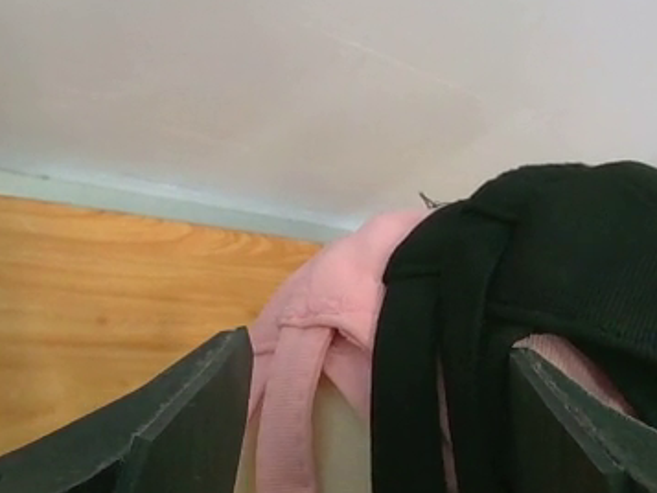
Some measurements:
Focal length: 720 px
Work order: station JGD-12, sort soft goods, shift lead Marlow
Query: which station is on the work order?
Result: JGD-12
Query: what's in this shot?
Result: Pink and black fabric items with straps, likely caps, sit between two dark gripper jaws, with a wood-grain surface and a pale wall behind.
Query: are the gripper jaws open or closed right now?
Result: open
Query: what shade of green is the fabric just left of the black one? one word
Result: Pink
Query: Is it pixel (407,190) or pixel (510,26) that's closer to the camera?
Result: I'd say pixel (510,26).
